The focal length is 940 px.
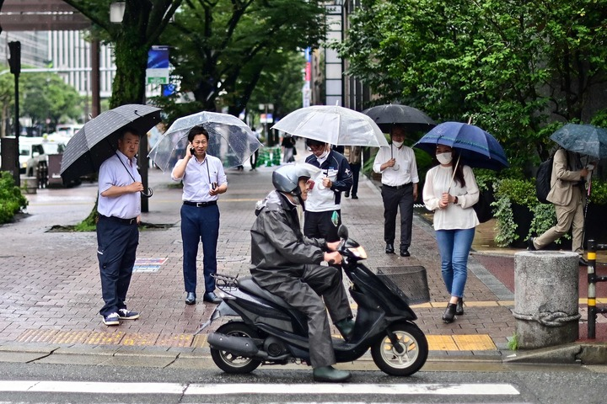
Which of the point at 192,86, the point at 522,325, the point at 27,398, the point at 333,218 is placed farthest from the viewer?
the point at 192,86

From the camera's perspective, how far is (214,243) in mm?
9758

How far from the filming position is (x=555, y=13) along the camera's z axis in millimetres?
12461

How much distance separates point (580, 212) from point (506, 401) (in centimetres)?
582

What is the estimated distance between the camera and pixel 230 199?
24.1m

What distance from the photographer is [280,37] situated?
1200 inches

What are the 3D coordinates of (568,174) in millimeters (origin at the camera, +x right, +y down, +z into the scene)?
(3221, -333, 11453)

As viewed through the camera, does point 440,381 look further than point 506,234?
No

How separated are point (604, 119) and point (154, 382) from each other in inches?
297

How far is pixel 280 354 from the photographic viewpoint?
6910 millimetres

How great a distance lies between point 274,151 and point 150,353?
40171mm

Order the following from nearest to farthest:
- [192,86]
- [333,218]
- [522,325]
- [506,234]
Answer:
[522,325]
[333,218]
[506,234]
[192,86]

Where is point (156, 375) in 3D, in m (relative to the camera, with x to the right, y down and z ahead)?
(-1.12, 1.33, 7.20)

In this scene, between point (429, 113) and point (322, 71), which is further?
point (322, 71)

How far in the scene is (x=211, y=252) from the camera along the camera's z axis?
32.0ft

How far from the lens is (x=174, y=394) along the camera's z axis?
261 inches

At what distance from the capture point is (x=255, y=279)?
22.8 feet

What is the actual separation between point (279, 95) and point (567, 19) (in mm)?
65682

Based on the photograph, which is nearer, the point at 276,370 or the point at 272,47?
the point at 276,370

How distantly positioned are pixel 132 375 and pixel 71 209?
15366 millimetres

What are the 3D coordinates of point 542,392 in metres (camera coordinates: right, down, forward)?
(1.70, 1.36, 6.70)

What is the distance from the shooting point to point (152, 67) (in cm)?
2358

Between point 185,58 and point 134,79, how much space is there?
43.5 feet
